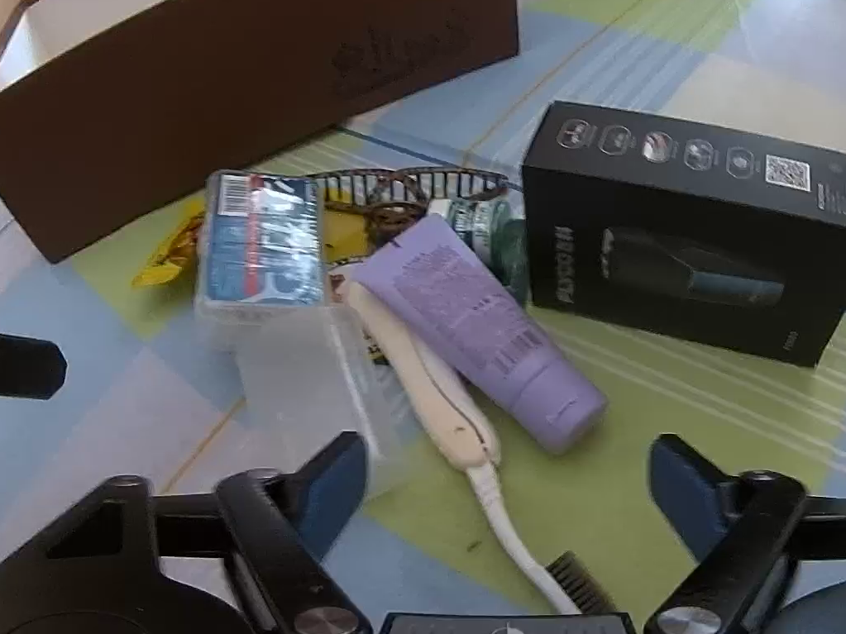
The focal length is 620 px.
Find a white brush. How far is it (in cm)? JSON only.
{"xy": [443, 402], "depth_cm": 22.4}
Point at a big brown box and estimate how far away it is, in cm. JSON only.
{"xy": [244, 73], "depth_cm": 30.4}
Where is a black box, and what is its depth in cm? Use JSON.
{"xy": [699, 229], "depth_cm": 20.4}
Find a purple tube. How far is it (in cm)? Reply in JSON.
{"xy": [484, 327], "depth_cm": 22.4}
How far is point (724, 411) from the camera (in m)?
0.228
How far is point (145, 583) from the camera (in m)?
0.057
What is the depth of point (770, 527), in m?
0.076
